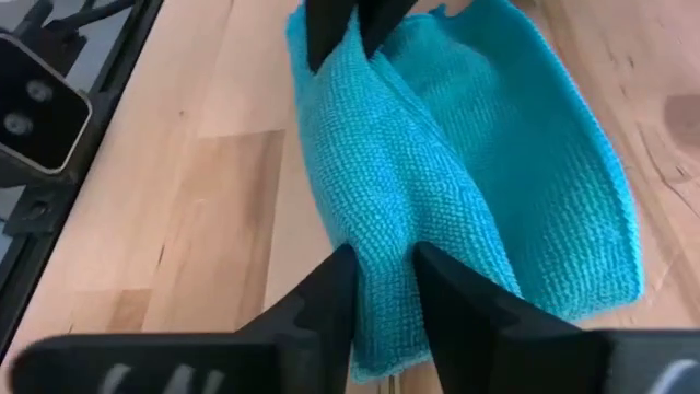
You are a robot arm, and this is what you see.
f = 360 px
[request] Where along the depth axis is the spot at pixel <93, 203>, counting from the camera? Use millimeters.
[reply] I'd estimate 155 millimeters.
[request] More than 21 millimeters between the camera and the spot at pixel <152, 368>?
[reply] yes
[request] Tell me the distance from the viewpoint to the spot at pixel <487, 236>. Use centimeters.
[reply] Close to 10.1 centimeters.
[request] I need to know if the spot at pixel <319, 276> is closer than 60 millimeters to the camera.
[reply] no
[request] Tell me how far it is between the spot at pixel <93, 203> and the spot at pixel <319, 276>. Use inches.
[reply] My estimate is 5.2 inches.
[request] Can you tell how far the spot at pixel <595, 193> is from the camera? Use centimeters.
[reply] Somewhere near 10.4 centimeters.
